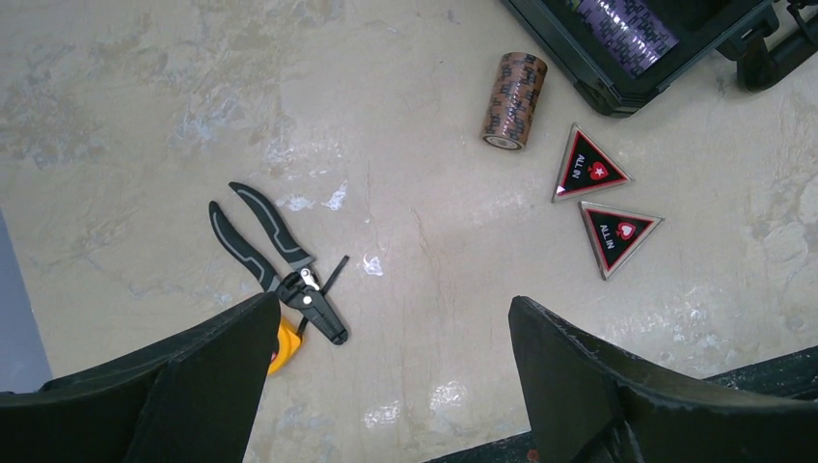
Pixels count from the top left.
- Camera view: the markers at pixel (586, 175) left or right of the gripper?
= right
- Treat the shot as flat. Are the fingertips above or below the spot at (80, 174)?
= Below
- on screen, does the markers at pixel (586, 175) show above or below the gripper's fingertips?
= Above
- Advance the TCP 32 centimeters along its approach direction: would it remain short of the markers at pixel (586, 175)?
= No
